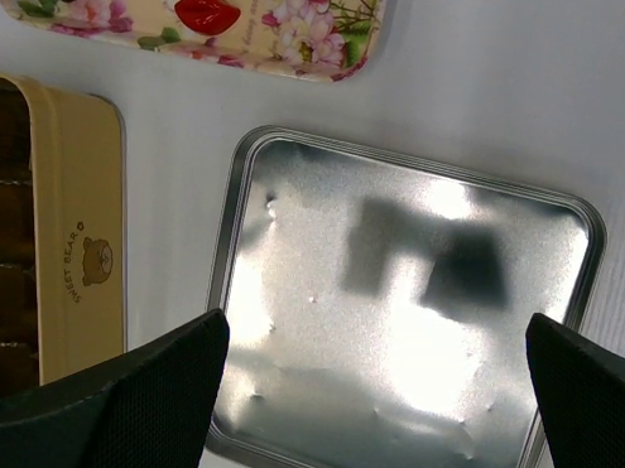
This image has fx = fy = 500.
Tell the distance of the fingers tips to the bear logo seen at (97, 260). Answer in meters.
My estimate: 0.192 meters.
